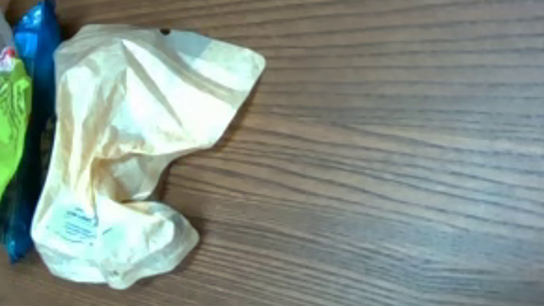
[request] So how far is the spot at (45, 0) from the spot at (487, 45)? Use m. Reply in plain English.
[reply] Straight-line distance, the spot at (45, 0) to the spot at (487, 45): 0.294 meters.
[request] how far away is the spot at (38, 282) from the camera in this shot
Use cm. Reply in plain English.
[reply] The distance from the camera to the spot at (38, 282) is 44.6 centimeters.
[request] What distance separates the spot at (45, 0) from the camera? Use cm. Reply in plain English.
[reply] Seen from the camera, the spot at (45, 0) lies at a depth of 42.8 centimeters.
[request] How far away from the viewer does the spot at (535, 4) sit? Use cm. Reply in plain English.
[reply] Measured from the camera, the spot at (535, 4) is 34.9 centimeters away.
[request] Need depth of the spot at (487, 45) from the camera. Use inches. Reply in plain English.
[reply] Seen from the camera, the spot at (487, 45) lies at a depth of 14.0 inches.
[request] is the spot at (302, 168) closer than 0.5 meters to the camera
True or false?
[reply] True.
